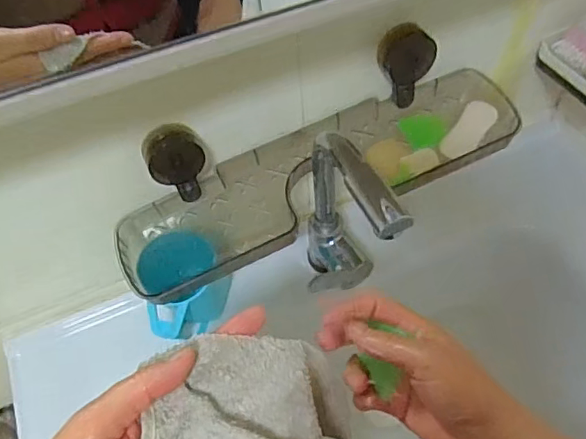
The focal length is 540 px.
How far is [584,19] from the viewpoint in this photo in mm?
640

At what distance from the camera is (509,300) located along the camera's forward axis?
792 millimetres

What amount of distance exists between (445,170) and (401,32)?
0.496ft

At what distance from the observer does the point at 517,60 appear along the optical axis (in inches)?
26.31

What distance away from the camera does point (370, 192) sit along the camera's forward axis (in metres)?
0.454

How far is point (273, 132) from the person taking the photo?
1.975 feet

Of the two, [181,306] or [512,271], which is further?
[512,271]

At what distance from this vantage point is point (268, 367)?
0.304 m

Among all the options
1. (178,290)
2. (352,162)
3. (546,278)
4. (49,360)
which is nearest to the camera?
(352,162)

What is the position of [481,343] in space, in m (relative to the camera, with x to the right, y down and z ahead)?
(0.282, 0.187, 0.805)

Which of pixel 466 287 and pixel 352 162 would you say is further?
pixel 466 287

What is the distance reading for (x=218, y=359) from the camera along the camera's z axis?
287 millimetres

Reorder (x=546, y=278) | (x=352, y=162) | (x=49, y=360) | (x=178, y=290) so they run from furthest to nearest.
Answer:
1. (x=546, y=278)
2. (x=49, y=360)
3. (x=178, y=290)
4. (x=352, y=162)

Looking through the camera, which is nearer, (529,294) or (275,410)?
(275,410)

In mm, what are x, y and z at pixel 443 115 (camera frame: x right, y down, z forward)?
(177, -120, 639)

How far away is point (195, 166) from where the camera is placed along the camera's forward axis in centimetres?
54.3

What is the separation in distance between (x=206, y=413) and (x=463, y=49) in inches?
20.87

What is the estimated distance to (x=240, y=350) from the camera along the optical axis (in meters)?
0.293

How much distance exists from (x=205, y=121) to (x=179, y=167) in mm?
70

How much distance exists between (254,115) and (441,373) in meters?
0.359

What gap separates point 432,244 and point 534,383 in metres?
0.244

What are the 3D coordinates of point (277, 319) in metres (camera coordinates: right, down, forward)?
(-0.020, 0.128, 0.684)

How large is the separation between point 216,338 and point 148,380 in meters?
0.042
